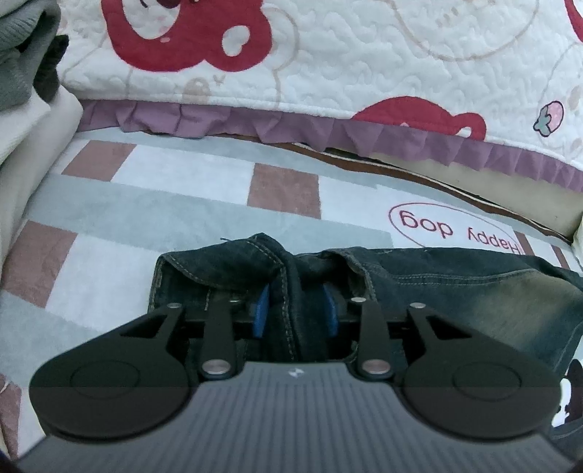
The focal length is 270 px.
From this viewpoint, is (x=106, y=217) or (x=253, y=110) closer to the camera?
(x=106, y=217)

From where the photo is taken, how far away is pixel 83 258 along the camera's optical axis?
6.35 inches

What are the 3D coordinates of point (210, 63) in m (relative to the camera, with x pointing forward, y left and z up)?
(0.252, 0.092, 0.182)

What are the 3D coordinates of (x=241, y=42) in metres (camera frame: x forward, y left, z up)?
(0.239, 0.056, 0.198)

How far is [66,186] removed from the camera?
0.639 feet

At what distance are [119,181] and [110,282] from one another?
10.7 cm

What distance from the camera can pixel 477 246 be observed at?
301 millimetres

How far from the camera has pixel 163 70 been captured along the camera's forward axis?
24.6cm

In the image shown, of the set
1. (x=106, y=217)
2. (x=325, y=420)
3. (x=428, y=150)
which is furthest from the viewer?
(x=428, y=150)

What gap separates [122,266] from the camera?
6.66 inches

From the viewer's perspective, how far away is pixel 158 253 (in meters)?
0.185

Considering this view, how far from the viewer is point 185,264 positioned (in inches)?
5.93

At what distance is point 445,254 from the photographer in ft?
0.791

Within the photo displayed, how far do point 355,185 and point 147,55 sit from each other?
0.287m

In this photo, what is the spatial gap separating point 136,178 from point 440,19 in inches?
14.13

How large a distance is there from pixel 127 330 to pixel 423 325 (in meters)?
0.098

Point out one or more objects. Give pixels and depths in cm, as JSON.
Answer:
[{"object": "checked bed sheet", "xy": [153, 225], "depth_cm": 19.9}, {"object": "dark denim jeans", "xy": [419, 280], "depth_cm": 20.6}]

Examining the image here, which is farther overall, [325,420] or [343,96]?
[343,96]
